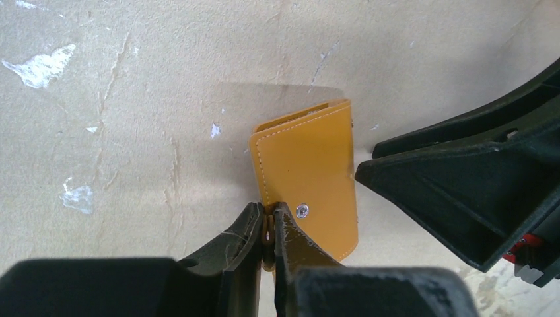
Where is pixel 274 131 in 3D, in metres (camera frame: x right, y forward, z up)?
(-0.005, 0.140, 0.015)

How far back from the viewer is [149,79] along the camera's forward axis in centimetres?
14.9

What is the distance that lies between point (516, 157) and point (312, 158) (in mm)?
91

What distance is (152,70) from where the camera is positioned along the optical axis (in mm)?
149

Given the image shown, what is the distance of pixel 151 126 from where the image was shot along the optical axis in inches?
6.18

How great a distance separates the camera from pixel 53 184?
0.500ft

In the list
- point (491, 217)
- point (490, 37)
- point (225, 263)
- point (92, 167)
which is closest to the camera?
point (225, 263)

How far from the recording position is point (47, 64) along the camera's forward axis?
13.5 centimetres

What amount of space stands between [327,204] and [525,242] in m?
0.10

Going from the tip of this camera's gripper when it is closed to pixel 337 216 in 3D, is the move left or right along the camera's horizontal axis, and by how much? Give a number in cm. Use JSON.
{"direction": "right", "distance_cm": 4.1}

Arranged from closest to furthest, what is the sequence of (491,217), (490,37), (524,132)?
1. (524,132)
2. (491,217)
3. (490,37)

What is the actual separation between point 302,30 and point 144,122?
0.339ft

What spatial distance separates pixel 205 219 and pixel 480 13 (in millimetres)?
231

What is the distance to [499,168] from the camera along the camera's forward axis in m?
0.12

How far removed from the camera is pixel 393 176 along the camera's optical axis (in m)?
0.16

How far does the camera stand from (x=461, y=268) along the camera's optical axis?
27.5 centimetres

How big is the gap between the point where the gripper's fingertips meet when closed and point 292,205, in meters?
0.01

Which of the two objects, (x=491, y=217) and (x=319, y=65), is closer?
(x=491, y=217)

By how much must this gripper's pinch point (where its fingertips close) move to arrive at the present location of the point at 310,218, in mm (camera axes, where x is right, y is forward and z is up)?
(23, 19, -8)

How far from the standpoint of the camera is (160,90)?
0.501 ft

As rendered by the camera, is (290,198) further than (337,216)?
No

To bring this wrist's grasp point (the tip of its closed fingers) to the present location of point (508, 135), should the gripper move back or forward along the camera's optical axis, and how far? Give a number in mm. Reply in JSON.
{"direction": "back", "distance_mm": 32}

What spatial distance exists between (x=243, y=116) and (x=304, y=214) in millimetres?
68

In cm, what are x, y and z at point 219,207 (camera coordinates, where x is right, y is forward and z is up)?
(-4.2, 18.4, -3.0)

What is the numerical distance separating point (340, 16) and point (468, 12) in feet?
0.31

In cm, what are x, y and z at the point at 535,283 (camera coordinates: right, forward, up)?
(11.0, 12.4, -5.4)

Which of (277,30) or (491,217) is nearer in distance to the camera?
(491,217)
